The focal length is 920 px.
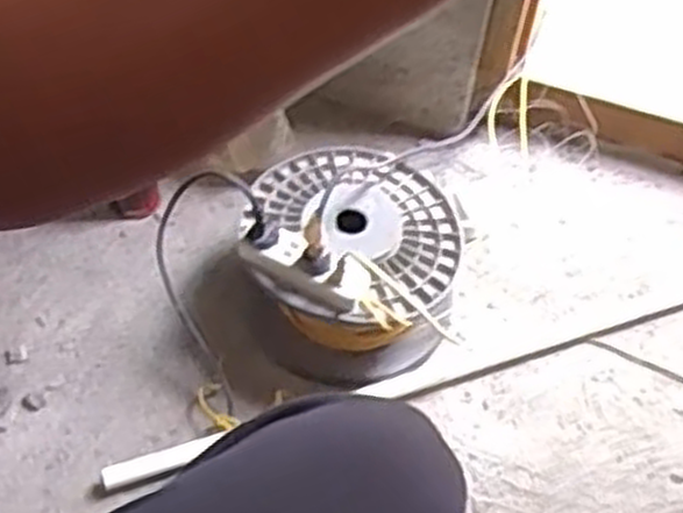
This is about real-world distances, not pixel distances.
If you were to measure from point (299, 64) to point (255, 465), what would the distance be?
0.378 meters

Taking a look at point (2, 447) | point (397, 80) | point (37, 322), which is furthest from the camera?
point (397, 80)

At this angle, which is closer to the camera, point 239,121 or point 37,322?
point 239,121

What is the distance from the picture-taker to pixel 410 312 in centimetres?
97.8

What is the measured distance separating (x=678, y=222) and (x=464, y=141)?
30.2cm

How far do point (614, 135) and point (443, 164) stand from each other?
0.240 meters

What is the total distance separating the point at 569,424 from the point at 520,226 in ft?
0.908

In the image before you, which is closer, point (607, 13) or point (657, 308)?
point (657, 308)

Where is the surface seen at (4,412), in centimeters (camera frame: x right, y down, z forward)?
(-38.9, 18.0, 104.2)

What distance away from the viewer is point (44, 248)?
3.938 feet

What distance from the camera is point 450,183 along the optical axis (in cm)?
126.0

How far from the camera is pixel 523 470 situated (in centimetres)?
101.9

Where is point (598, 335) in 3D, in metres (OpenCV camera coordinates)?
(0.308, 0.095, 1.131)

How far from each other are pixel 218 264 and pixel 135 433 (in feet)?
0.816

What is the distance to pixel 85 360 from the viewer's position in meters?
1.094

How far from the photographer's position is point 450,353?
1.091 meters

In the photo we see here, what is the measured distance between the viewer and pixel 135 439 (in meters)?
1.029

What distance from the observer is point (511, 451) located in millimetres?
1032

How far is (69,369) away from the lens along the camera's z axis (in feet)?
3.549

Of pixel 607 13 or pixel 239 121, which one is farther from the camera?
pixel 607 13

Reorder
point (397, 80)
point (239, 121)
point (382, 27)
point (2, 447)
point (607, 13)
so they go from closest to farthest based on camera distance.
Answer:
point (382, 27) < point (239, 121) < point (2, 447) < point (397, 80) < point (607, 13)

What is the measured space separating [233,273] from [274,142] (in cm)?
18.7

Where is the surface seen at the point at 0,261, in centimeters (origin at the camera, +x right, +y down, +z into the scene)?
(-45.3, 0.6, 119.6)
